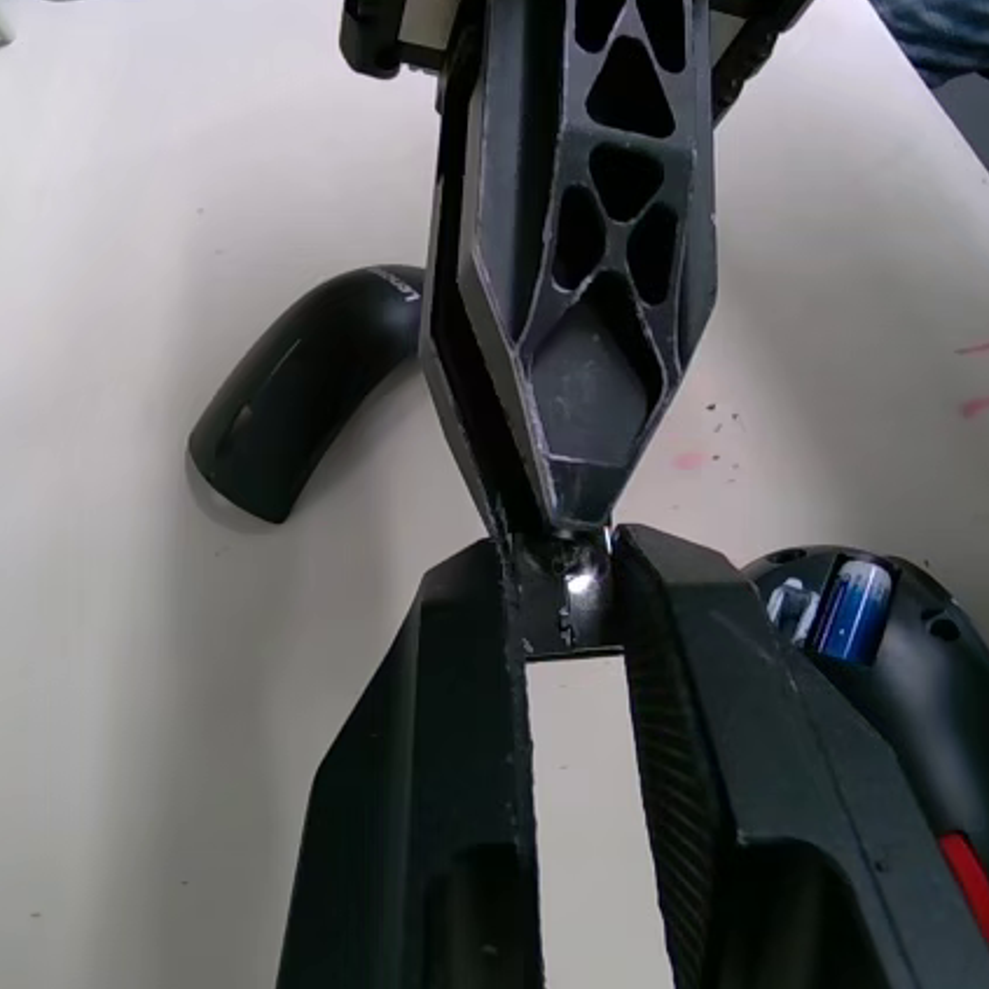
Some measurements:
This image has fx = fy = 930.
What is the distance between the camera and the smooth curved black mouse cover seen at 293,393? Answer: roughly 28.9 cm
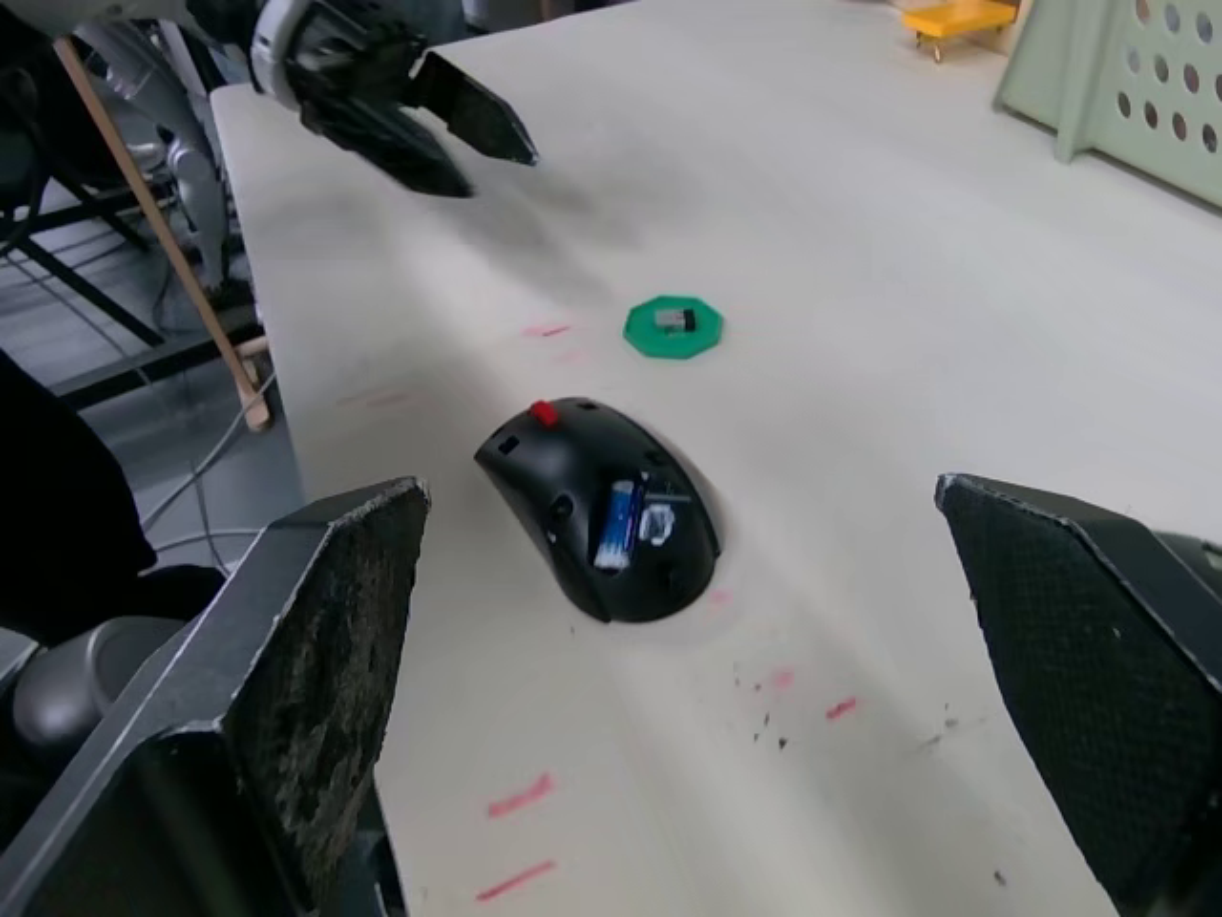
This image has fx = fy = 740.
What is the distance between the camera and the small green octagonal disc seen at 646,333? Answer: roughly 36.0 cm
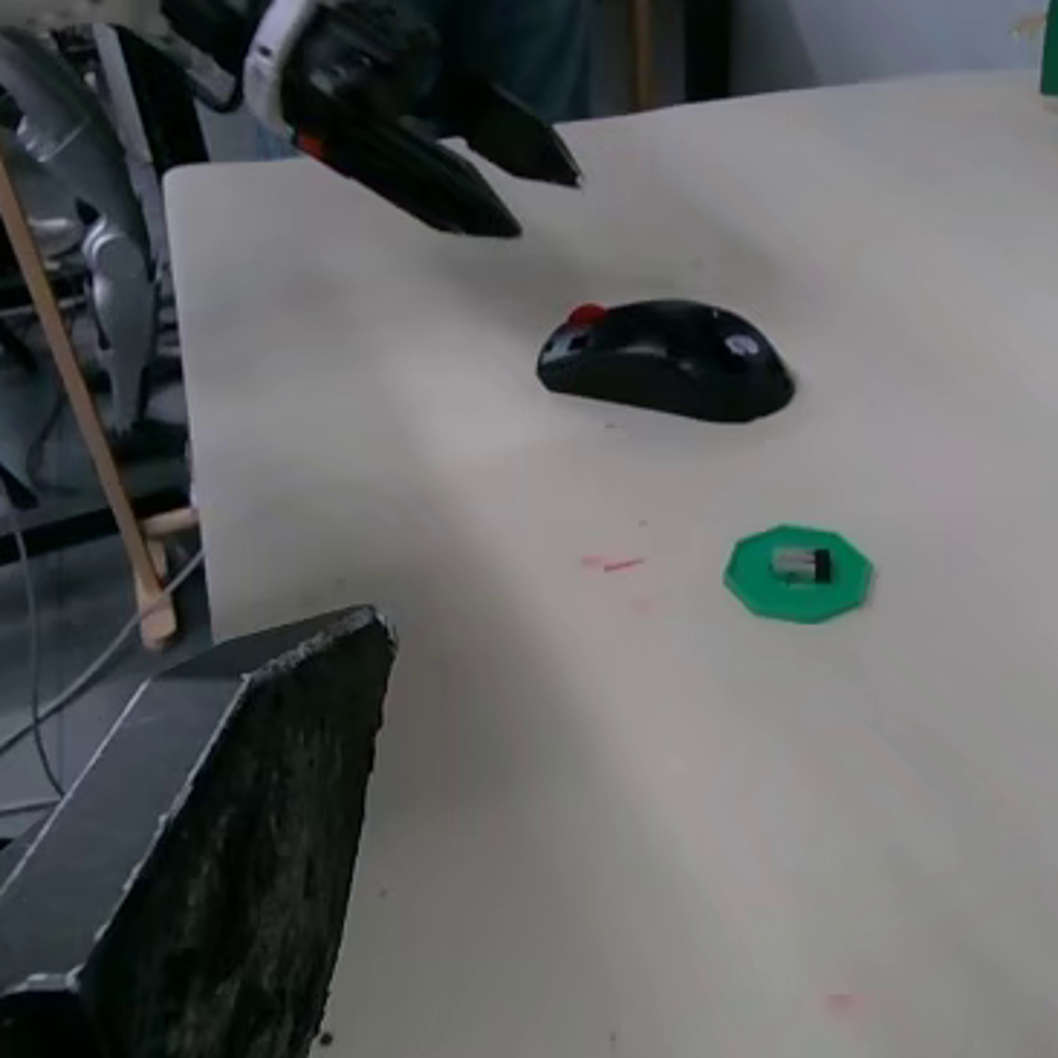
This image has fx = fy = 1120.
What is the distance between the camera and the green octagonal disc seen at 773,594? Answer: roughly 36.2 cm
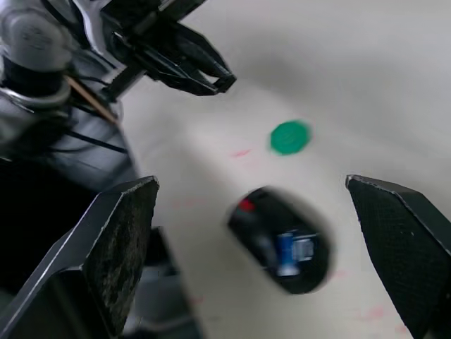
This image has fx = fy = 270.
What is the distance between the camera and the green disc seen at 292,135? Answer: roughly 31.1 cm
